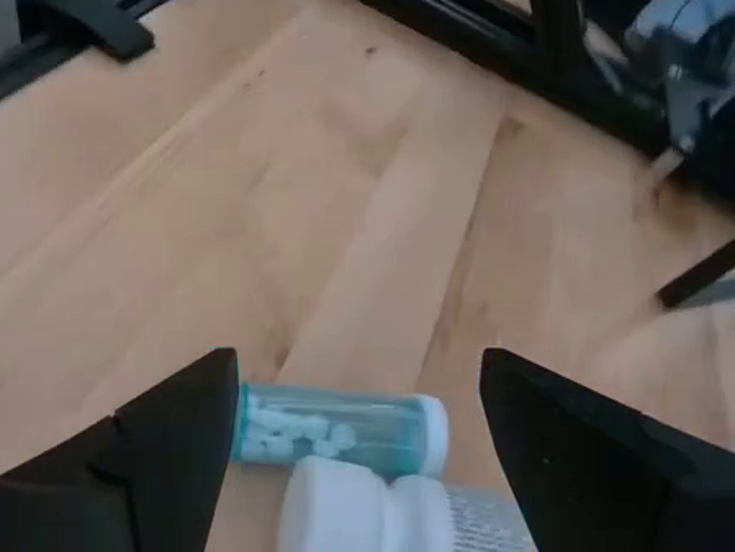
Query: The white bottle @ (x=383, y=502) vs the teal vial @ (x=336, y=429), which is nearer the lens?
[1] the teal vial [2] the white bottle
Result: 2
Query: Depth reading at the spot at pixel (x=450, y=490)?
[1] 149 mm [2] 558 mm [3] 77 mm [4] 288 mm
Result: 1
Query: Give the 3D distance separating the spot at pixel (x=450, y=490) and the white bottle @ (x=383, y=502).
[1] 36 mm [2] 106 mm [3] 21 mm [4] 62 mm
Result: 3
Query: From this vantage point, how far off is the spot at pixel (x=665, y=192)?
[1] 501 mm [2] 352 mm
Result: 2
